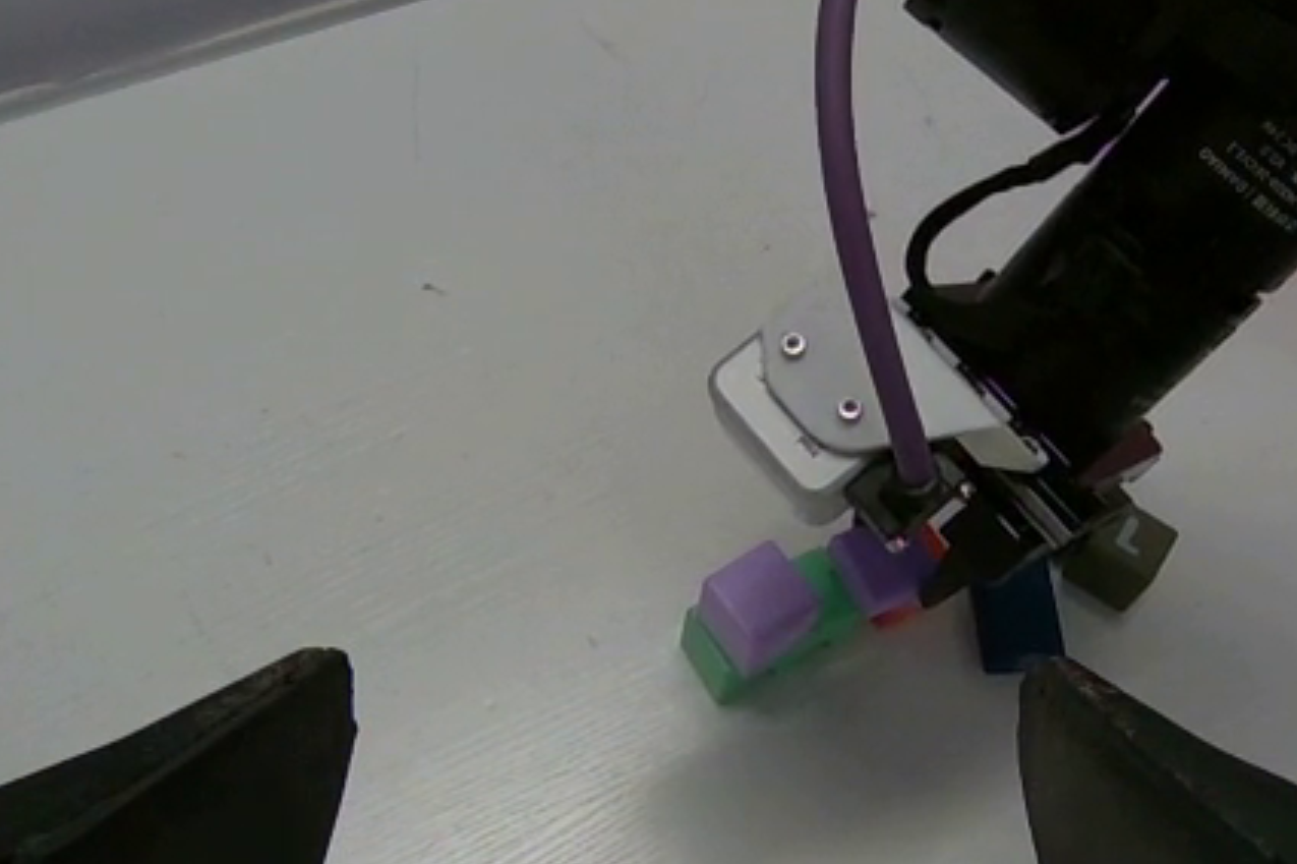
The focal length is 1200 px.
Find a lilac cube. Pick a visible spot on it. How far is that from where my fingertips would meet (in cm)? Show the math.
Where the fingertips would meet: at (678, 681), depth ≈ 14.9 cm
Lilac cube: at (761, 609), depth ≈ 40.1 cm
Forward = object depth - fingertip depth = 40.1 - 14.9 = 25.2 cm
Right of the fingertips ≈ 1.9 cm
Down from the fingertips ≈ 0.4 cm
Total distance = sqrt(forward^2 + right^2 + down^2) = sqrt(25.2^2 + 1.9^2 + 0.4^2) = 25.3 cm
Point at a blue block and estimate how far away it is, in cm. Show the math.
Pixel: (1020, 627)
Edge pixels: (978, 626), (1056, 613)
Apparent size = sqrt((1056 - 978)^2 + (626 - 613)^2) = 79 px
Physical size ≈ 3.2 cm
Depth = focal length * physical size / apparent size = 1200 * 3.2 / 79 = 48.6 cm
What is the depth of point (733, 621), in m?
0.400
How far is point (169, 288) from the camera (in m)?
0.502
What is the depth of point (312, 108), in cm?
55.6
